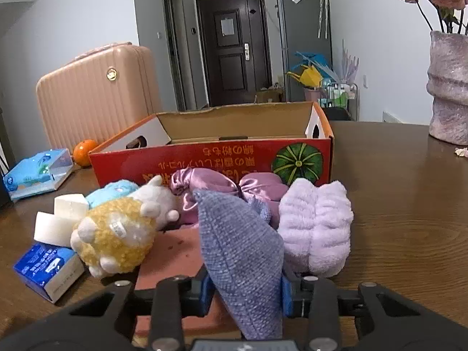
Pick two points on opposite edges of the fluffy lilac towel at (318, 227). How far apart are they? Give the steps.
True size: about 5.5 cm
Edges: (278, 225), (350, 230)
Apparent size = sqrt((350 - 278)^2 + (230 - 225)^2) = 72 px
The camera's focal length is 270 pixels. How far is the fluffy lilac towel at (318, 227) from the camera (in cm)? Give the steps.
Depth = focal length * true size / apparent size = 270 * 5.5 / 72 = 20.6 cm
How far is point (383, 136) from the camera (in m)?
0.487
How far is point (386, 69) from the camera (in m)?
1.218
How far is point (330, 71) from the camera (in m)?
2.045
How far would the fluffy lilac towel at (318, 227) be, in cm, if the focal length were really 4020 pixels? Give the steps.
Depth = focal length * true size / apparent size = 4020 * 5.5 / 72 = 307.1 cm
